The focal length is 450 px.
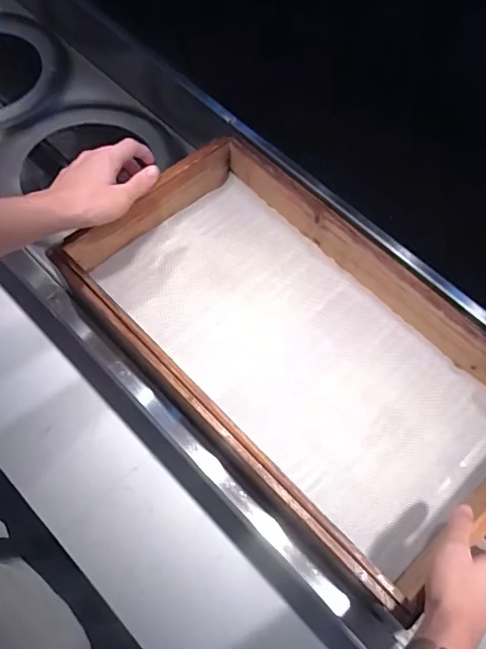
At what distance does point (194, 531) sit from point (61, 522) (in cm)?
18.9

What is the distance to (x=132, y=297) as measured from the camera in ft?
2.034

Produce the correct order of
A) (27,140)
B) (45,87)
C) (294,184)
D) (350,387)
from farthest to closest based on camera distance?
(45,87) → (27,140) → (294,184) → (350,387)

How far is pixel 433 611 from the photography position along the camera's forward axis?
328 millimetres

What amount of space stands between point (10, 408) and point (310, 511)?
0.503m

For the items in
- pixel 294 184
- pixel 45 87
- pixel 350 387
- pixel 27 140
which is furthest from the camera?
pixel 45 87

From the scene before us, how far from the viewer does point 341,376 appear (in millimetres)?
567

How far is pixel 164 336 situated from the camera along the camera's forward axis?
59.7 centimetres

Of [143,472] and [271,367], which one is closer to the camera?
[271,367]

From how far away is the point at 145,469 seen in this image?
63.6 cm

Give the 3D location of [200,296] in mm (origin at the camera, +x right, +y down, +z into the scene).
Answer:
(-58, -35, 629)

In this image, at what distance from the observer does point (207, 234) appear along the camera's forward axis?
0.670 meters

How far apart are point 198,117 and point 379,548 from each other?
27.44 inches

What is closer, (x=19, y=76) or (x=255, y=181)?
(x=255, y=181)

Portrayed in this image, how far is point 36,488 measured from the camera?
62.8cm

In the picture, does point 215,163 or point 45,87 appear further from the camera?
point 45,87

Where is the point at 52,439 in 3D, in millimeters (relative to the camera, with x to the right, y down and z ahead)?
(-284, 173, 662)

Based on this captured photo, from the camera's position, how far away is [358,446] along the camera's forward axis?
0.524 meters

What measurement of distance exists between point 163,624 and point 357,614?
257 mm

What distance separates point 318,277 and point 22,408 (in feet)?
1.592

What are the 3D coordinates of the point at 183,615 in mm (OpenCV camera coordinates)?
(-77, 378, 538)

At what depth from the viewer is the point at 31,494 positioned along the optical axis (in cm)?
62.4

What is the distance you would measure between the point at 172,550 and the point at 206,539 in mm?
49
